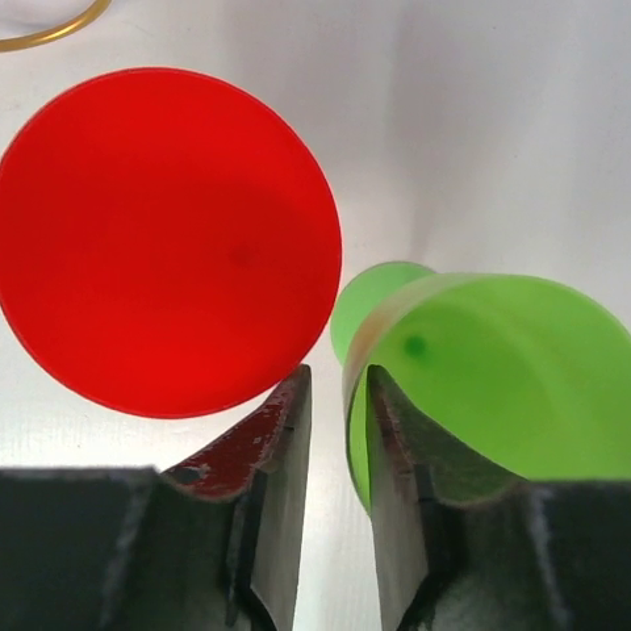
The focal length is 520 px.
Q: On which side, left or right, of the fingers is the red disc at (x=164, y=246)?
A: Should be left.
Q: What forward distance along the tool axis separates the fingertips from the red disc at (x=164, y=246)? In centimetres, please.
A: Close to 1.4 cm.
